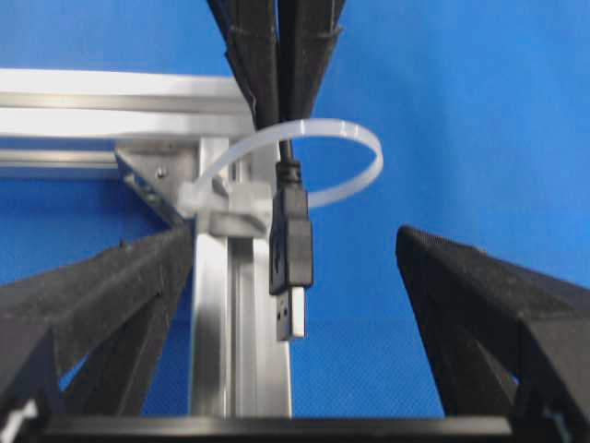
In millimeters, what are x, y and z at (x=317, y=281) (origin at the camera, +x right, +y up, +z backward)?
(12, -24, -220)

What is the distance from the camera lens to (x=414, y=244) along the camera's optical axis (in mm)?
139

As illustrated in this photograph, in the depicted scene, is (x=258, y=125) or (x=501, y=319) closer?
(x=501, y=319)

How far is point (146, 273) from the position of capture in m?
0.119

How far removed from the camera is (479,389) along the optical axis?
116 mm

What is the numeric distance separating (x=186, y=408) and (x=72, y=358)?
113 mm

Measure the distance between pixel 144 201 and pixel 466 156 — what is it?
139 mm

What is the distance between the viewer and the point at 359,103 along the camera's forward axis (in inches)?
10.44

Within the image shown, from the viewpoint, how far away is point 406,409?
20.0 centimetres

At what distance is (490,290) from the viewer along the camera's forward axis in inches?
3.87

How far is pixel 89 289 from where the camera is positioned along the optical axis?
0.096 metres

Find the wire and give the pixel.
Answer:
(290, 242)

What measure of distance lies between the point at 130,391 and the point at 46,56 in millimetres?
191

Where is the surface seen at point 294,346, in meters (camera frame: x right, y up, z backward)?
(0.004, -0.045, -0.206)

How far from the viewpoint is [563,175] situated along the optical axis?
0.258m

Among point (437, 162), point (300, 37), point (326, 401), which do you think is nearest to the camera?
point (300, 37)

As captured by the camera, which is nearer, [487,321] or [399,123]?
[487,321]

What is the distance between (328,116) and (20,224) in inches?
5.26
